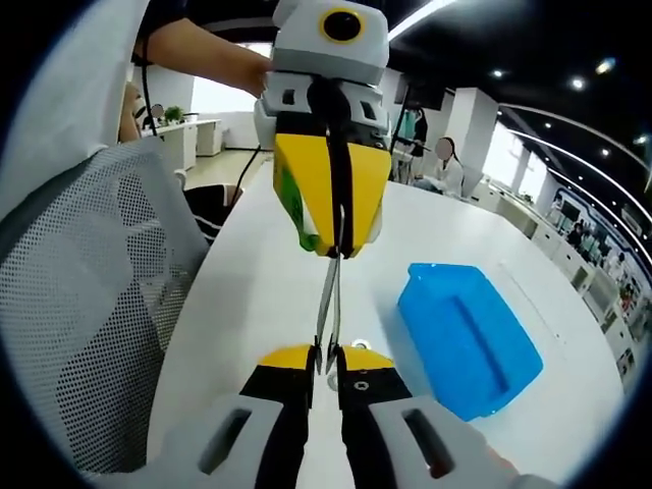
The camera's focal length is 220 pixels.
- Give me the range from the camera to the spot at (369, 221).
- ~3.1 in
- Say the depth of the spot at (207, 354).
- ~5.5 in
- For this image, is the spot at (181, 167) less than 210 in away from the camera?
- yes
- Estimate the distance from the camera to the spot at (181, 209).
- ~8.3 in
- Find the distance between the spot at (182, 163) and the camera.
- ~97.0 in
